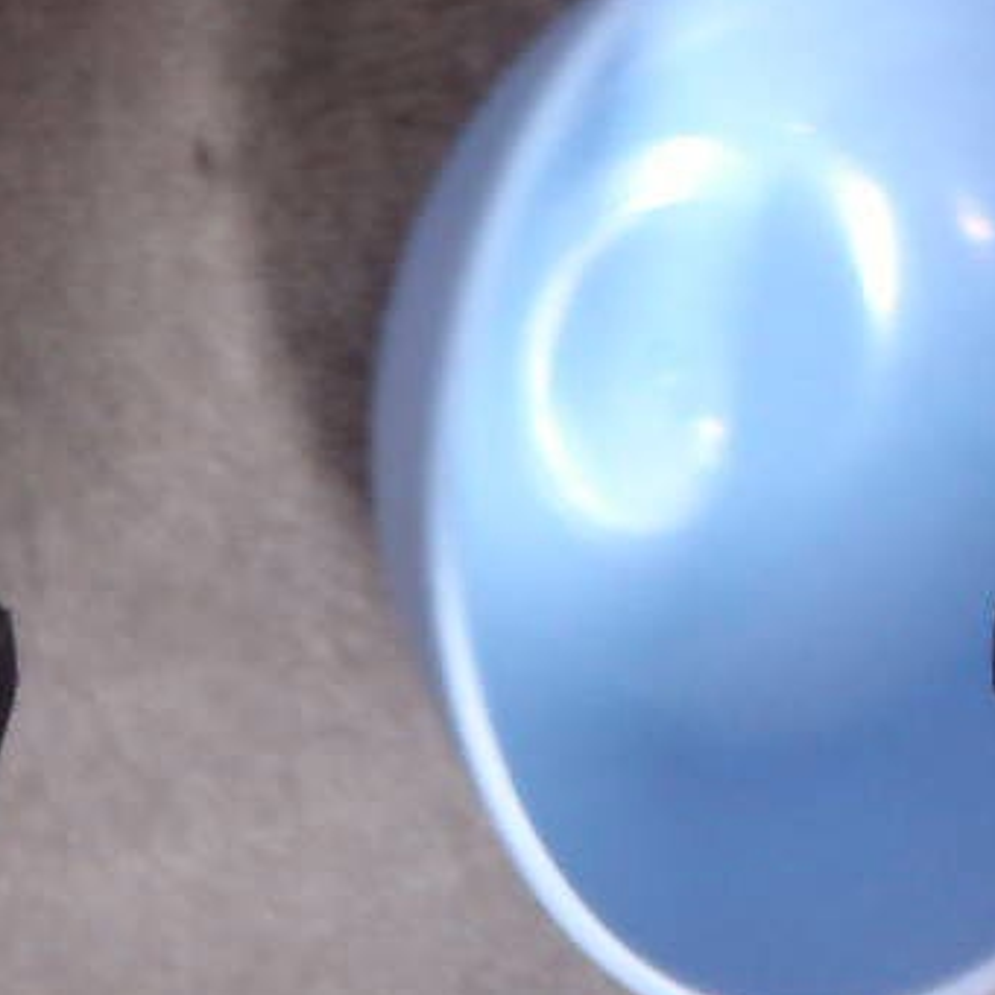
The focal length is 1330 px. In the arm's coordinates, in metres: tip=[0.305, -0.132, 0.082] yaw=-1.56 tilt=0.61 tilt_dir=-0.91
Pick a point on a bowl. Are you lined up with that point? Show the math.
Bowl: at (841, 425)
Where the gripper would land if lowered straight down: (296, 533)
Offset right in the image ≈ 0.089 m
Offset up in the image ≈ 0.010 m
Image right, in the arm's axes = (cos(yaw), sin(yaw)) = (cos(-1.56), sin(-1.56)) = (0.011, -1.000)
Image up, in the arm's axes = (-sin(yaw), cos(yaw)) = (1.000, 0.011)
Move = offset right * image right + offset up * image up = 0.089 * (0.011, -1.000) + 0.010 * (1.000, 0.011) = (0.011, -0.089) m
New position = tip + move = (0.305, -0.132) + (0.011, -0.089) = (0.316, -0.221) m
Distance to move = sqrt(0.011^2 + (-0.089)^2) = 0.090 m
Lined up (within 0.02 m)? 0.090 >= 0.02, so no
